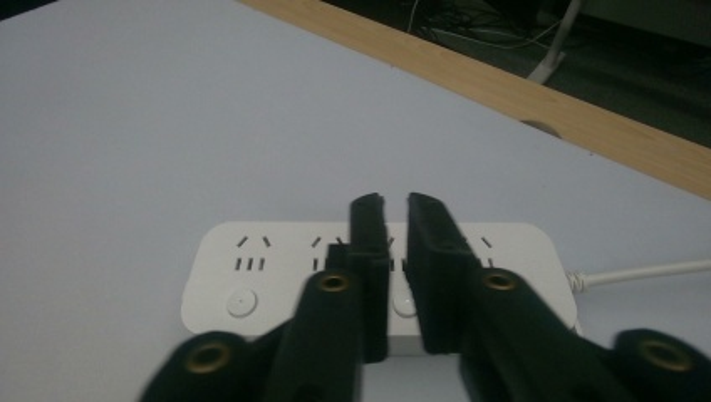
At what distance from the camera does the strip near [252, 277] appear? Tell me briefly.
The distance between the lens and the strip near [252, 277] is 19.1 cm.
Give me the depth of the surface at [576, 322]. Tell me briefly.
From the lens, the surface at [576, 322] is about 17.8 cm away.
How far is the surface at [215, 265] from where the picture was taken? Tell me briefly.
The surface at [215, 265] appears at a camera distance of 19.5 cm.
How far is the surface at [19, 278] away from the strip near [252, 277]? Tell me briefly.
Straight-line distance, the surface at [19, 278] to the strip near [252, 277]: 15.7 cm.
